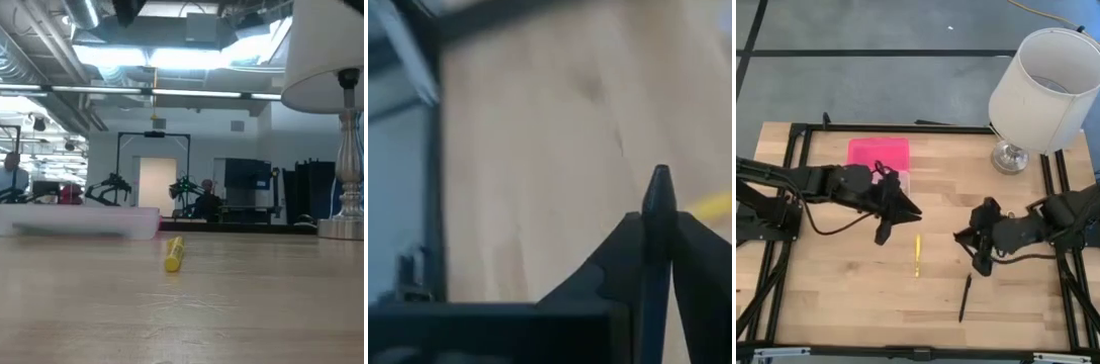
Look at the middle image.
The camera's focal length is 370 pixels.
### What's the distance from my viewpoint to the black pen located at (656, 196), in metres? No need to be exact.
The black pen located at (656, 196) sits about 0.10 metres away.

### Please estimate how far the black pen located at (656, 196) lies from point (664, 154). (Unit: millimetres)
Roughly 313 millimetres.

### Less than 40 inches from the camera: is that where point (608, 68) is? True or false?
True.

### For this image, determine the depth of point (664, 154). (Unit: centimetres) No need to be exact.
About 39 centimetres from the camera.

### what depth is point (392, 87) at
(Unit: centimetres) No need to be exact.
Looks like 63 centimetres.

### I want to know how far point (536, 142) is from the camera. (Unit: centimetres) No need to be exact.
It's about 47 centimetres away.

